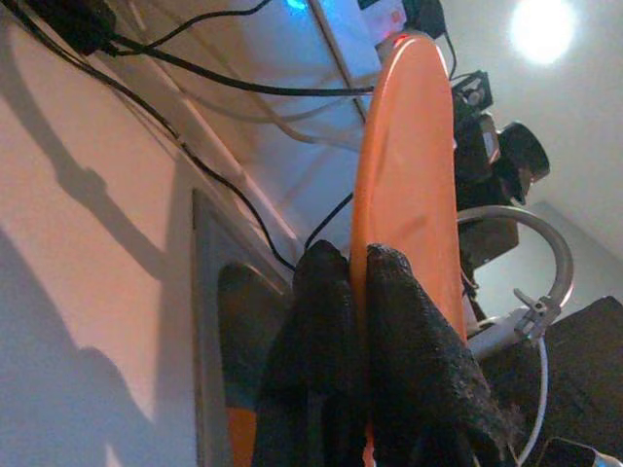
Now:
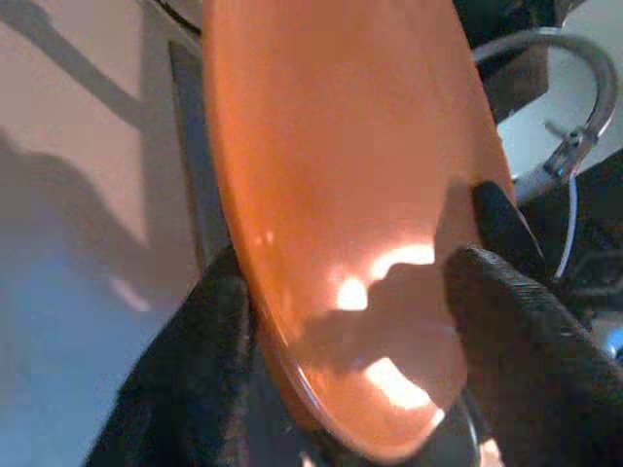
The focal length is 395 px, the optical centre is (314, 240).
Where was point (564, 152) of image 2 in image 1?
[531, 319]
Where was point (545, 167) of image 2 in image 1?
[516, 329]
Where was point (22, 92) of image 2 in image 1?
[77, 258]
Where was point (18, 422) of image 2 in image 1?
out of view
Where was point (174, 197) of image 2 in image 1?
[182, 347]
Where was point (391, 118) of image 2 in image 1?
hidden
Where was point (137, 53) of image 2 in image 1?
[166, 206]
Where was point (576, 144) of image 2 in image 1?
[542, 313]
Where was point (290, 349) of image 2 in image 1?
out of view
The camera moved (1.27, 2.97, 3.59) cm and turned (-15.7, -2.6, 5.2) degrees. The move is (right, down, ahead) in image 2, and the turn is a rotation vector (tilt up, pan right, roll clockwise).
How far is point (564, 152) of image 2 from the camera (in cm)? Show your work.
In image 1: (531, 319)
Lens distortion: small
With the camera's turn undone = (531, 319) rotated by (15.7, 2.6, -5.2) degrees = (554, 189)
Shift in y = 189 − 152 = 37 px
Pixels from centre = 189 − 240 = -51 px
Depth = (focal length × move down − pixels from centre × move ahead) / shift = (395 × 2.97 − (-51) × 3.59) / 37 = (1173.15 − (-183.09)) / 37 = 1356.24 / 37 = 36.7 cm
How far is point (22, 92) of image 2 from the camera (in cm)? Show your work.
In image 1: (77, 258)
Lens distortion: small
With the camera's turn undone = (77, 258) rotated by (15.7, 2.6, -5.2) degrees = (95, 170)
Shift in y = 170 − 92 = 78 px
Pixels from centre = 170 − 240 = -70 px
Depth = (focal length × move down − pixels from centre × move ahead) / shift = (395 × 2.97 − (-70) × 3.59) / 78 = (1173.15 − (-251.3)) / 78 = 1424.45 / 78 = 18.3 cm
